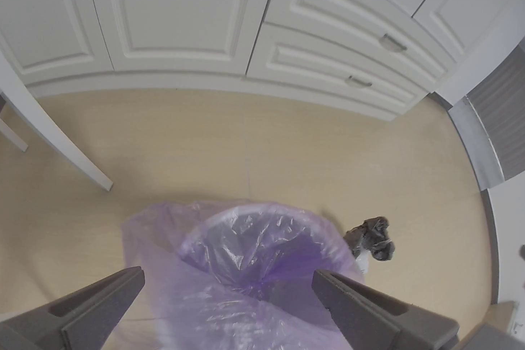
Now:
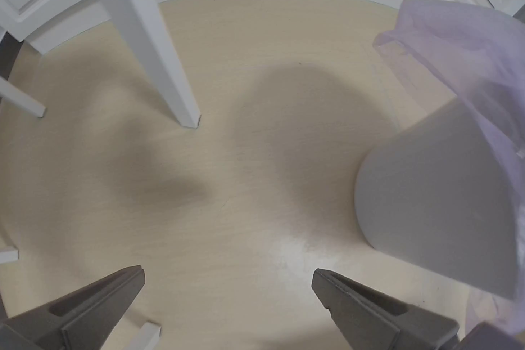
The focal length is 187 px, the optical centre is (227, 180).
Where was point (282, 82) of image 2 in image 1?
[167, 169]
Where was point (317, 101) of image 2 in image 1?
[186, 185]
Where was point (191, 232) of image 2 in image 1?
[91, 251]
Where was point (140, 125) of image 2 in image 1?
[80, 180]
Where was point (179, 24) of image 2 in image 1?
[122, 112]
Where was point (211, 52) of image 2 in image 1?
[133, 140]
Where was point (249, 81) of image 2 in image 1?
[147, 166]
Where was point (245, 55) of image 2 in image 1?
[152, 147]
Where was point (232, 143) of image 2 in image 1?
[125, 204]
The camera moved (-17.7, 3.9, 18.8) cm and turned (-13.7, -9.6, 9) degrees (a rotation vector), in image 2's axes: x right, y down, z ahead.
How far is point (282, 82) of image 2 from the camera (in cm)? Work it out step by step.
Match in image 1: (167, 169)
Lens distortion: too large to triangulate
Depth by eye ~ 27.9 cm
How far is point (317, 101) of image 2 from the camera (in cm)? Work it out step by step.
Match in image 1: (186, 185)
Lens distortion: too large to triangulate
Depth by eye ~ 27.2 cm
